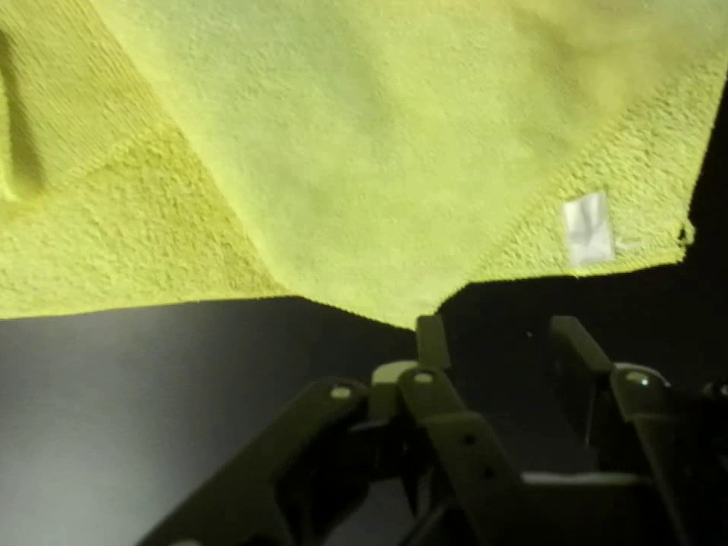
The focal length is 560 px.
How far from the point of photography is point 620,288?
0.855 feet

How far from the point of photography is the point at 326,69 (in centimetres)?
19.1

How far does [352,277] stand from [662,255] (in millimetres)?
140

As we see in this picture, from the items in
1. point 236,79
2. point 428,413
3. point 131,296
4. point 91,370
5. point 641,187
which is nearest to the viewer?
point 428,413

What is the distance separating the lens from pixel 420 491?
0.104m

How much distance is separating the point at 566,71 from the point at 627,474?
14.1 centimetres

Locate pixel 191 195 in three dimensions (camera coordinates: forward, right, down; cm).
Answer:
(22.6, -6.8, -3.1)

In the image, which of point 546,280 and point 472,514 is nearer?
point 472,514

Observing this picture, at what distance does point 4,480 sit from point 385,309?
24.1cm

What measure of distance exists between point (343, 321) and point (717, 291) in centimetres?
18.3

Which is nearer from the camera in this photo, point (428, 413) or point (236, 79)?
point (428, 413)

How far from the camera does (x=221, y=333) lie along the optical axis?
26.8 cm

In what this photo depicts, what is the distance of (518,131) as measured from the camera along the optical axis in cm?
20.5

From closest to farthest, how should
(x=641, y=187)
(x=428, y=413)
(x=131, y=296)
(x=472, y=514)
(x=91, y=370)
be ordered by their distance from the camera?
(x=472, y=514) < (x=428, y=413) < (x=641, y=187) < (x=131, y=296) < (x=91, y=370)

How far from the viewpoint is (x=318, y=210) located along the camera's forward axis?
0.226m

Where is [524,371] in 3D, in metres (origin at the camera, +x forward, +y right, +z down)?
(0.292, 0.086, 0.052)

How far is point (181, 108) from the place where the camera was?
0.198 meters

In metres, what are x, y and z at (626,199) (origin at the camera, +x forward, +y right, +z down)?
(0.226, 0.110, -0.031)

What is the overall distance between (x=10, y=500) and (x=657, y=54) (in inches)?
15.61

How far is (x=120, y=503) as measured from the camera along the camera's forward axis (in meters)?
0.341

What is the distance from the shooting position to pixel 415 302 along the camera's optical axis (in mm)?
257

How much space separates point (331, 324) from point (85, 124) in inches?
5.14

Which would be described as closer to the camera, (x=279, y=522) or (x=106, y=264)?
(x=279, y=522)
